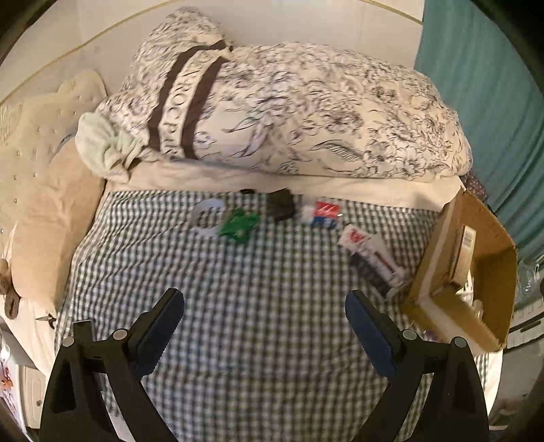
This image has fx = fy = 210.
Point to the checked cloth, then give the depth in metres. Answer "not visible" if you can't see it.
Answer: (x=258, y=272), 0.381 m
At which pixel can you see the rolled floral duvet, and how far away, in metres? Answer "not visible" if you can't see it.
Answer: (x=306, y=112), 0.416 m
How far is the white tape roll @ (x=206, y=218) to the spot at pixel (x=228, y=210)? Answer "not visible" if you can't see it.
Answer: about 0.051 m
